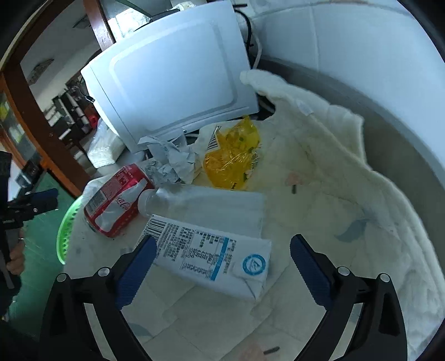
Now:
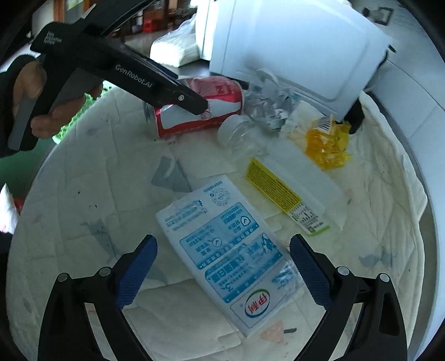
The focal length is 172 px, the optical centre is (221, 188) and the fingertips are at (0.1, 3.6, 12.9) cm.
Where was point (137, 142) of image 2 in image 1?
[106, 244]
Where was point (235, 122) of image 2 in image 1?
[144, 198]
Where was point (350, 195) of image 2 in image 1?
[292, 181]
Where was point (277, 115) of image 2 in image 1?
[163, 173]
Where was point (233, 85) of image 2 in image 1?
[131, 169]
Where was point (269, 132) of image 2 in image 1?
[176, 187]
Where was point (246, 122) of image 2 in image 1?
[152, 192]
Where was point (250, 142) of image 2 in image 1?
[163, 206]
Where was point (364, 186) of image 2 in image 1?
[306, 155]
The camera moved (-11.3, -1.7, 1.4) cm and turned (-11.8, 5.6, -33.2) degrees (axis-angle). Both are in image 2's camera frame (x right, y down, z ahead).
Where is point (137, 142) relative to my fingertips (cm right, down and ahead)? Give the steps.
Same point in image 1: (106, 244)
Lens distortion: too large to triangulate
Depth ≈ 18.7 cm
Right of the camera ≈ -10.4 cm
Down from the camera ≈ -5.7 cm
Offset = (right, down, depth) − fingertips = (-10.4, -5.7, 18.7) − (0.1, 3.6, 12.9) = (-10.5, -9.3, 5.8) cm
Between the fingers? no
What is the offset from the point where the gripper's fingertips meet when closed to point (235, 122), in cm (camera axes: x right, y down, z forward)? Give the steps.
Same point in image 1: (144, 198)
Lens distortion: too large to triangulate
Depth ≈ 17.4 cm
Right of the camera ≈ 1.5 cm
Down from the camera ≈ -7.1 cm
Offset = (right, down, depth) − fingertips = (1.5, -7.1, 17.4) − (0.1, 3.6, 12.9) = (1.4, -10.7, 4.5) cm
Between the fingers? no
